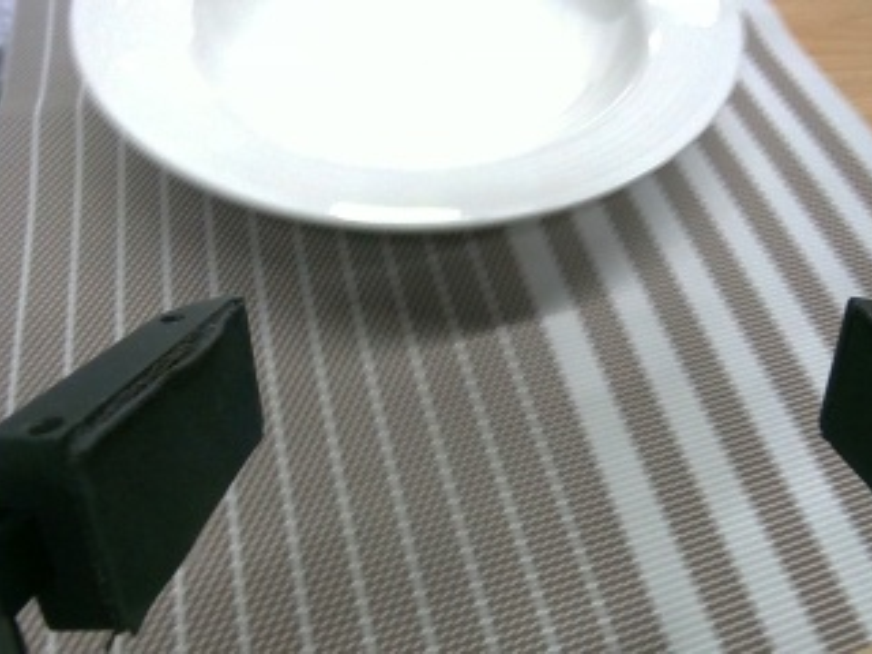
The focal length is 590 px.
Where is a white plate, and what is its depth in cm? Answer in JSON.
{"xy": [366, 115], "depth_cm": 20.1}
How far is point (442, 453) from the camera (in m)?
0.15
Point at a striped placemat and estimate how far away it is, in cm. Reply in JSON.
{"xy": [546, 478], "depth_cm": 14.9}
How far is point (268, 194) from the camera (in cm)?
14.4
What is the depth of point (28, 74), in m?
0.21
